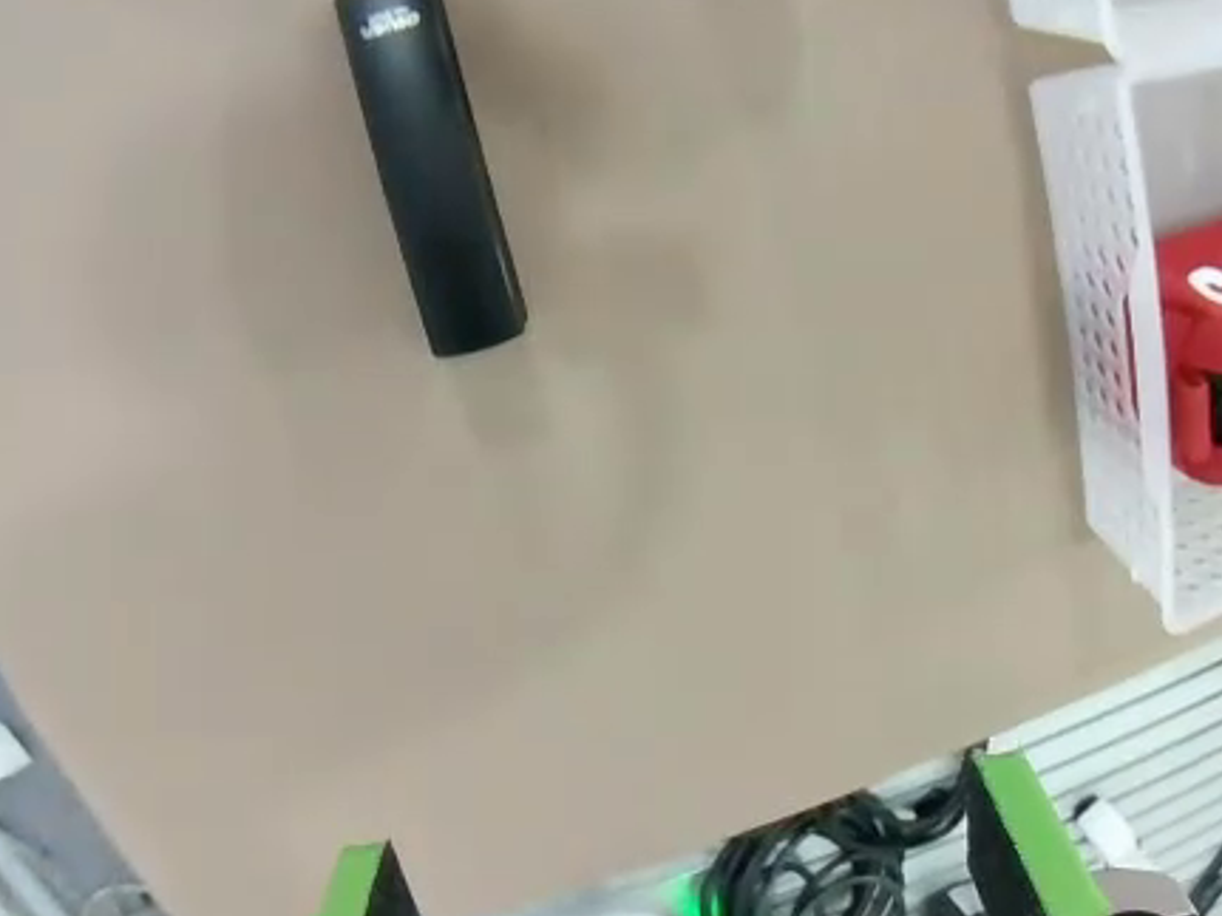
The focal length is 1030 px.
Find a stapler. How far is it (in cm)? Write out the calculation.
Position in the image: (432, 163)
Edges: (381, 178), (483, 151)
Size in the image = sqrt((483 - 381)^2 + (178 - 151)^2) = 106 px
Physical size: about 2.9 cm
Depth = focal length * physical size / size in the image = 1030 * 2.9 / 106 = 28.2 cm
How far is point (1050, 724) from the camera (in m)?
0.66
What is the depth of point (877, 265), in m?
0.36
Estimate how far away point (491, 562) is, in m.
0.38
